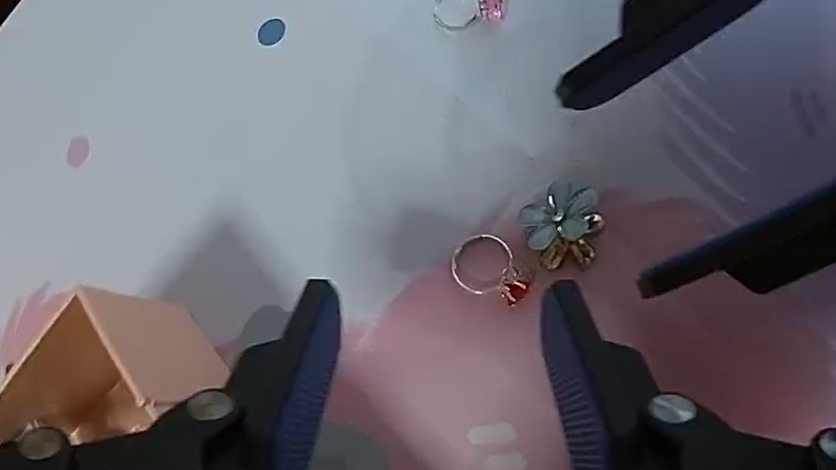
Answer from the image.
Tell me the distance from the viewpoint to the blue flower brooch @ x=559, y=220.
15 cm
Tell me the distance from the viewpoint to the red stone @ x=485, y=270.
15 cm
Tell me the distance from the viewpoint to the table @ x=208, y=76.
19 cm
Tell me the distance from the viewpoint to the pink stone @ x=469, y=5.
18 cm
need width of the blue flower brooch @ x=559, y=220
2 cm
